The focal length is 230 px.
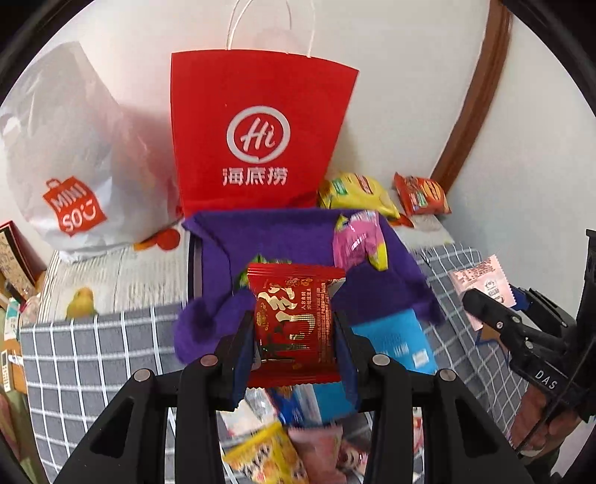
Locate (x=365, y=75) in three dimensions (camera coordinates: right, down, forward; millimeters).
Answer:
(143, -366, 332)

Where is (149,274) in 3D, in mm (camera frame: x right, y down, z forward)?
(-204, 22, 277)

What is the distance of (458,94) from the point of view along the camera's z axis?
37.9 cm

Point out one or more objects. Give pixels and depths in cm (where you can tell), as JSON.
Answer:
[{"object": "red paper bag", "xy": [257, 134], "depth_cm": 26.5}, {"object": "white plastic bag", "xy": [71, 168]}, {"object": "purple cloth", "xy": [268, 238], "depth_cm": 35.5}, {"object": "red snack packet", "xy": [294, 320], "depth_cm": 10.4}]

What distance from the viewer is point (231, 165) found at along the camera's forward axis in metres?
0.291

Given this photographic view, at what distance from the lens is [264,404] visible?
0.603 ft

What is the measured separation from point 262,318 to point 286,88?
0.261 m

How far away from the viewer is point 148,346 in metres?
0.211

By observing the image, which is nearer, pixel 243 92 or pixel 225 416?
pixel 225 416

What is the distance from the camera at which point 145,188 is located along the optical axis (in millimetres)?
258

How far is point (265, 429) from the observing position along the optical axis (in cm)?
18.0

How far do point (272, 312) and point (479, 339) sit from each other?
1.374 feet

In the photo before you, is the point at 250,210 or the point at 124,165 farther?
the point at 250,210

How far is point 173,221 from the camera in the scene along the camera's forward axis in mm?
343

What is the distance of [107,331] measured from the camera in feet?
0.659

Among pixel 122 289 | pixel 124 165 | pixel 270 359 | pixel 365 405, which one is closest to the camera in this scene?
pixel 365 405

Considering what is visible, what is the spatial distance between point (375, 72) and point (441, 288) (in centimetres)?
44.9
